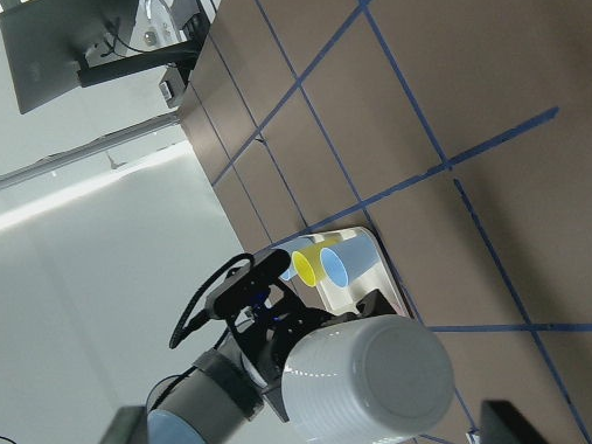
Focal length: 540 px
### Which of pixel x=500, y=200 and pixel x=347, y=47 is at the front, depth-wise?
pixel x=500, y=200

